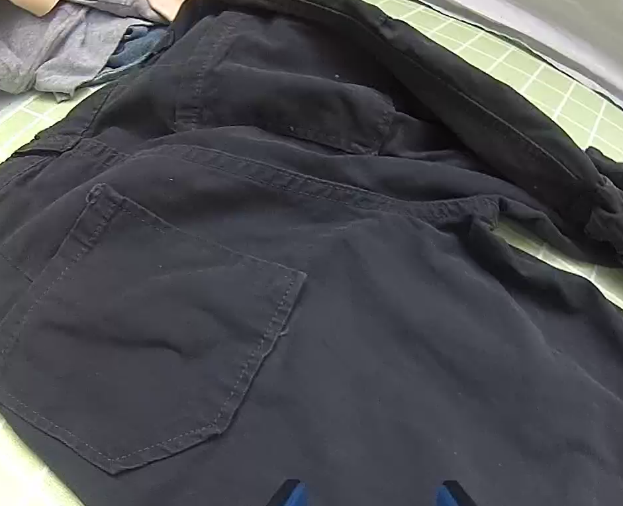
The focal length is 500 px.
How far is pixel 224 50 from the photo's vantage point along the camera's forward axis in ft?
0.973

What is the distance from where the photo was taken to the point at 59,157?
28.1cm

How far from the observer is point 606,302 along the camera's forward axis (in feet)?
0.801

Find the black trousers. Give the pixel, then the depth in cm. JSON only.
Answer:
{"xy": [345, 290], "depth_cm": 24.3}

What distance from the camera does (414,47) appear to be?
28.5cm

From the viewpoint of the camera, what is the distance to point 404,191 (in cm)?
27.9

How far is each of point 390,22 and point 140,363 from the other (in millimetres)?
246

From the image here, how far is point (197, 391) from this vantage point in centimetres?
20.8

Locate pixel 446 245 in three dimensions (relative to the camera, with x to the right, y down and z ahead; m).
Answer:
(0.074, -0.006, 0.266)

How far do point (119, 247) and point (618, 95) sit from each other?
48.4cm

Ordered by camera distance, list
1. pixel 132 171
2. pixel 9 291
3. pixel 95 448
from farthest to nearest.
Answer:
pixel 132 171, pixel 9 291, pixel 95 448

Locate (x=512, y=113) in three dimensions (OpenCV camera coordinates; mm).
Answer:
(115, -89, 270)

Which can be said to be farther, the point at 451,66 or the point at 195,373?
the point at 451,66

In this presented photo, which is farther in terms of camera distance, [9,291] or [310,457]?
[9,291]

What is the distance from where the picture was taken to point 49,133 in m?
0.299

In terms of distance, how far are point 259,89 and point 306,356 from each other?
167 millimetres

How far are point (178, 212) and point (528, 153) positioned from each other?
0.203 meters

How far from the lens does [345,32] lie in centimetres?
30.5
